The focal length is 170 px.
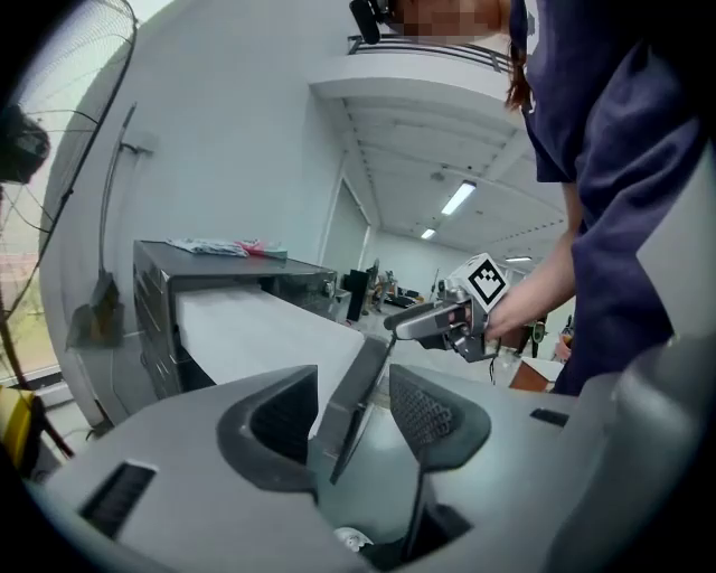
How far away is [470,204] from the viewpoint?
3.053 metres

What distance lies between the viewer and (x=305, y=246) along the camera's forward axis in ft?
6.569

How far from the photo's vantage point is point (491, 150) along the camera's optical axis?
1495 mm

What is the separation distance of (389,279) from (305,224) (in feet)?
11.655

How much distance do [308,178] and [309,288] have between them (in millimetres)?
1627

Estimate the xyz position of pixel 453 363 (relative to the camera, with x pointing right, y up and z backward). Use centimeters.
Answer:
(170.6, -141.0, -253.8)

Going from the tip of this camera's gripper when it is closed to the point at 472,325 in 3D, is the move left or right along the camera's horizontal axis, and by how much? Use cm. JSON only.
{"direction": "right", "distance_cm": 16.7}

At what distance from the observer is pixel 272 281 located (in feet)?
1.160

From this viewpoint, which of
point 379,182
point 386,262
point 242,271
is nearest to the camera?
point 242,271

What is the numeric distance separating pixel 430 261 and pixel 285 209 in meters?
4.832

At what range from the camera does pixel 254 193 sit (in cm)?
102.7

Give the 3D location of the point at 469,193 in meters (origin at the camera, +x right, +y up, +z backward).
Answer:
(1.782, 1.415, -2.171)

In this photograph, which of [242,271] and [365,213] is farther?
[365,213]

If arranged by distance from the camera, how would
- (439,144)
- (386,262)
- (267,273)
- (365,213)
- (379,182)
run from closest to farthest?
(267,273) → (439,144) → (379,182) → (365,213) → (386,262)

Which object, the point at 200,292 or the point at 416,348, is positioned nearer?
the point at 200,292

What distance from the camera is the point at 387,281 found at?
4962 millimetres

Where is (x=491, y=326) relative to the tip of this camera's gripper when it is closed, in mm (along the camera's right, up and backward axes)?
(209, -16, -112)

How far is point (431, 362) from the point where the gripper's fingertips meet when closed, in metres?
2.961

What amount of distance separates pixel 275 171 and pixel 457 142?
225.9 centimetres

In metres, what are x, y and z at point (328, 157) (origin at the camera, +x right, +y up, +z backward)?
(-0.352, 1.598, -1.834)

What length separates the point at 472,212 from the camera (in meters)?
3.338

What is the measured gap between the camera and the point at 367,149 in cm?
234.3

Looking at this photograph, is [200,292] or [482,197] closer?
[200,292]

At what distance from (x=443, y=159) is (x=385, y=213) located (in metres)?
3.022

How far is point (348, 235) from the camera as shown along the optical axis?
3.987 metres

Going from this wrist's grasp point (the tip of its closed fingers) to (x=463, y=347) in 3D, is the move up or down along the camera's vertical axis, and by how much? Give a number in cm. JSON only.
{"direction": "down", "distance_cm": 5.5}

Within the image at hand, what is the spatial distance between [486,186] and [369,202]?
9.087 ft
